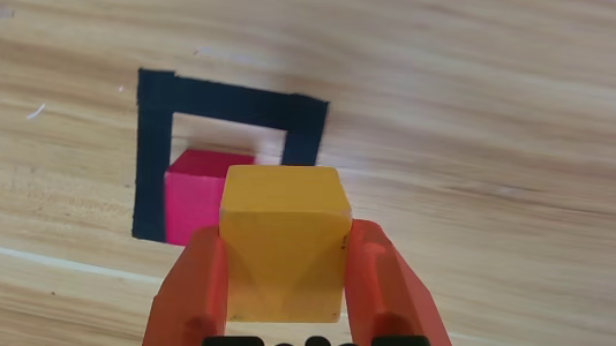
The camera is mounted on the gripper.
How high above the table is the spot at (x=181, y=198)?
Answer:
Roughly 4.1 centimeters
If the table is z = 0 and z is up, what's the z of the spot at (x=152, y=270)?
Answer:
Roughly 0.0 centimeters
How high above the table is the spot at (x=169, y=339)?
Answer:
Roughly 16.6 centimeters
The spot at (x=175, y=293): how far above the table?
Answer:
Roughly 14.9 centimeters
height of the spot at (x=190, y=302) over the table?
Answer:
Roughly 15.3 centimeters
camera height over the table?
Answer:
Roughly 24.1 centimeters
